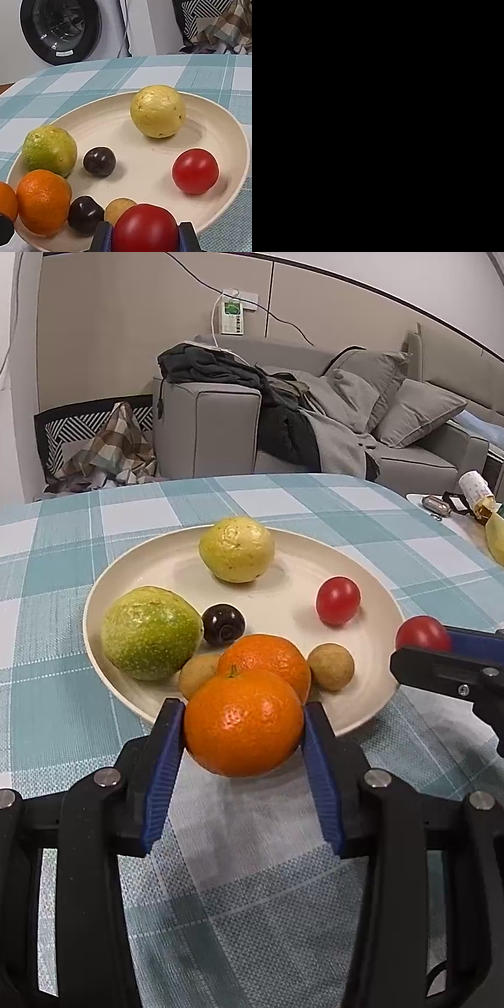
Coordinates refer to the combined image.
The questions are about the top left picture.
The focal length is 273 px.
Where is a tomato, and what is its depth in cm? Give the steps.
Location: (145, 239)
Edges: (112, 240), (178, 240)
Span in the image = 178 − 112 = 66 px
Real span ≈ 2.7 cm
Distance from the camera = focal length × real span ÷ span in the image = 273 × 2.7 ÷ 66 = 11.2 cm
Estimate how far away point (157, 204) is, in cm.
19.4
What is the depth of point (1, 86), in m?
1.748
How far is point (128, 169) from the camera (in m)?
0.228
